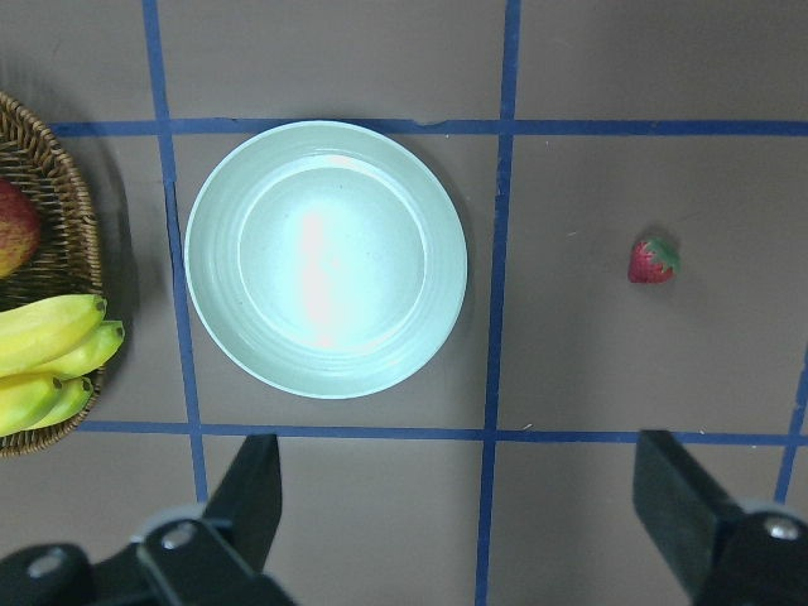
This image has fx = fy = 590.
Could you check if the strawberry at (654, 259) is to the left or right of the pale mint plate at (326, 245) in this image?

right

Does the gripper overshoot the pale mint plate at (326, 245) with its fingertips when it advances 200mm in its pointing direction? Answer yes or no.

no

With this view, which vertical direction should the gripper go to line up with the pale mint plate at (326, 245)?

up

